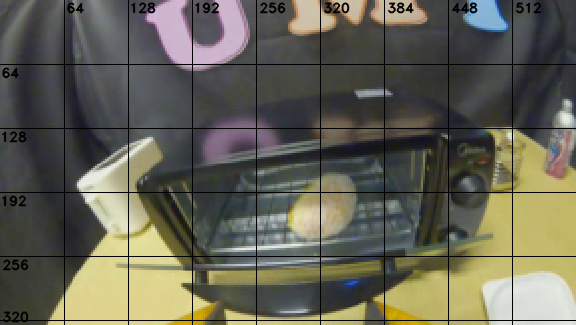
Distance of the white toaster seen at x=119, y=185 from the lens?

46.0cm.

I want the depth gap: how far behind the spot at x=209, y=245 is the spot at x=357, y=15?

24.5cm.

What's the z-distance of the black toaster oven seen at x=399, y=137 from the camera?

19.9cm.

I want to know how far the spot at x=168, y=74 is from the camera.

68.2cm.

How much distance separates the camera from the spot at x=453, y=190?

20.5cm.

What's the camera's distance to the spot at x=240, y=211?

36.9cm.

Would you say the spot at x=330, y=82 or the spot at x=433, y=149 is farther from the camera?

The spot at x=330, y=82.

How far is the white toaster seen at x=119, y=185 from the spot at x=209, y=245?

30.4cm.

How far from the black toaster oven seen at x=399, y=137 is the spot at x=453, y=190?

7.6cm.

